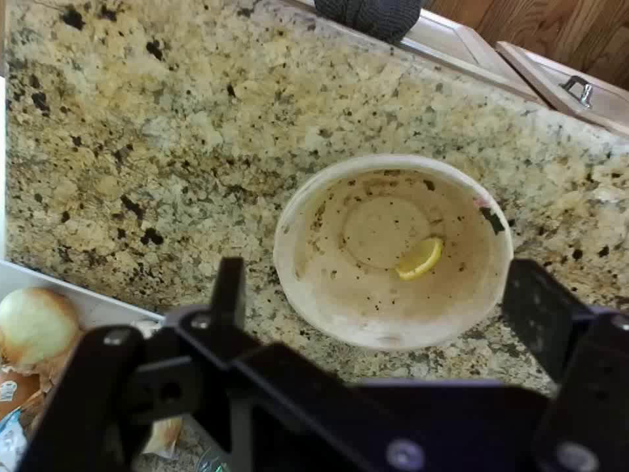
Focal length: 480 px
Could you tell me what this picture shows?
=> A black gripper is held over a speckled granite countertop, where a pale bowl has a yellow wedge inside and a white-edged container with an onion sits at the lower left.
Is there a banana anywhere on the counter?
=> No
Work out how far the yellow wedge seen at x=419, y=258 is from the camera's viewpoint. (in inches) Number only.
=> 18.7
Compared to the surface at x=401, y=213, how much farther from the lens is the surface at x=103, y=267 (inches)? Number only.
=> 4.1
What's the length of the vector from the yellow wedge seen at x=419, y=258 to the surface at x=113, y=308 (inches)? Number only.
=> 14.4
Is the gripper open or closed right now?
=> Open
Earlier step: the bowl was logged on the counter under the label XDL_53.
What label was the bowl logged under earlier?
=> XDL_53
